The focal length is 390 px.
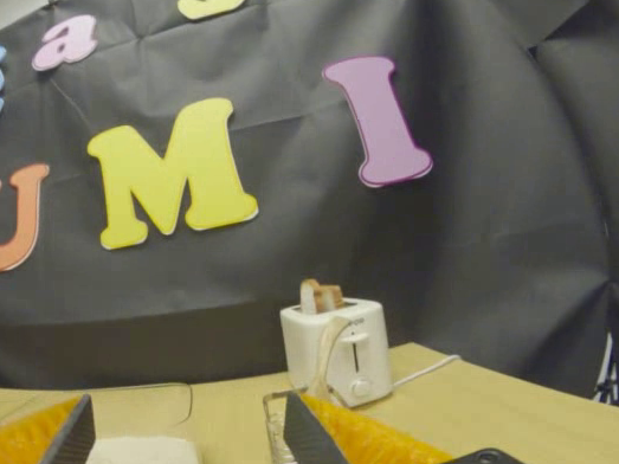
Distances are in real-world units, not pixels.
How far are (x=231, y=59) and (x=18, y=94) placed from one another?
0.671 m

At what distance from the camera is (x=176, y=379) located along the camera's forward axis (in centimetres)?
71.6

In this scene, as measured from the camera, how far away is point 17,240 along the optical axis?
771 millimetres

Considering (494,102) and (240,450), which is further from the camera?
(494,102)

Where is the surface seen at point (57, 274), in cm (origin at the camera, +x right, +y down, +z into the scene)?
(-56.8, 10.4, 74.9)

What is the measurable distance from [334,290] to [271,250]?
19.3 cm

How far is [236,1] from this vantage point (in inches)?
34.08

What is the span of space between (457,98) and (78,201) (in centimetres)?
89.3

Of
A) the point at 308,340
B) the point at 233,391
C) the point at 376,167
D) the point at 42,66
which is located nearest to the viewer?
the point at 308,340

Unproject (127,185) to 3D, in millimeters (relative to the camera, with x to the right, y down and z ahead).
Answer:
(-393, -125, 785)

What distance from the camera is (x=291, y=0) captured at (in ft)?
2.745

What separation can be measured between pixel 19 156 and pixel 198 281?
0.658m

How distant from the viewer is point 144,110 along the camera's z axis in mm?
815

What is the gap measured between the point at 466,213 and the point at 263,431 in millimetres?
579

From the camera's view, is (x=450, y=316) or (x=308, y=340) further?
(x=450, y=316)

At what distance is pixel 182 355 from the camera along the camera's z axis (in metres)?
0.720

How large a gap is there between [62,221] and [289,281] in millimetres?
553

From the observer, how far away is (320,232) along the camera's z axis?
751mm

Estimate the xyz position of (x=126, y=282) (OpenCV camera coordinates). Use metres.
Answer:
(-0.380, 0.118, 0.744)

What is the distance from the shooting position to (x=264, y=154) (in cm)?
78.0

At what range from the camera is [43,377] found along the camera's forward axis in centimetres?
70.3

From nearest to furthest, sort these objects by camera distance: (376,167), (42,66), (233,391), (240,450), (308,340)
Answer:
(240,450) → (308,340) → (233,391) → (376,167) → (42,66)

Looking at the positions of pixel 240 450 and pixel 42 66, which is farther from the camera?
pixel 42 66
